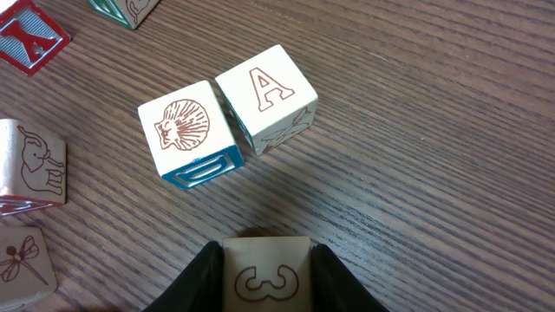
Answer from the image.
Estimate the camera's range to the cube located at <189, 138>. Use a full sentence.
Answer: Measured from the camera, the cube located at <189, 138> is 104 millimetres away.
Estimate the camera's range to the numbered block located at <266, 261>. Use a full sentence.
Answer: Measured from the camera, the numbered block located at <266, 261> is 85 millimetres away.
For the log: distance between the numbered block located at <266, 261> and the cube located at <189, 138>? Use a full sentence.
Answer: The direct distance between the numbered block located at <266, 261> and the cube located at <189, 138> works out to 52 millimetres.
